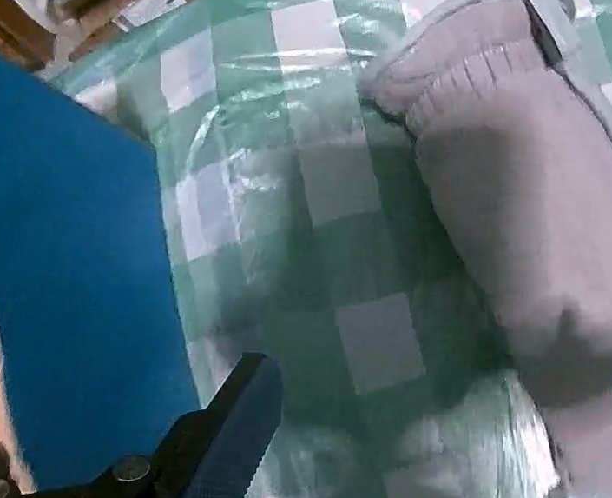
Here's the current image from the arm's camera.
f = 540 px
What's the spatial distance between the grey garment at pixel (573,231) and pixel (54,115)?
A string stretched from the grey garment at pixel (573,231) to pixel (54,115) would measure 0.183 meters.
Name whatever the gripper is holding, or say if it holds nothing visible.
nothing visible
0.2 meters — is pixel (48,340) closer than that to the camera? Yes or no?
Yes
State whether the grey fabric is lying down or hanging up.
The grey fabric is lying down on the checked surface.
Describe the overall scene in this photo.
A surface covered in shiny green and white checked plastic fills most of the view, with a grey piece of fabric lying on the right. A flat blue panel or object is on the left, and a dark gripper finger reaches in from the bottom left. Some brownish clutter is partly visible in the top left corner.
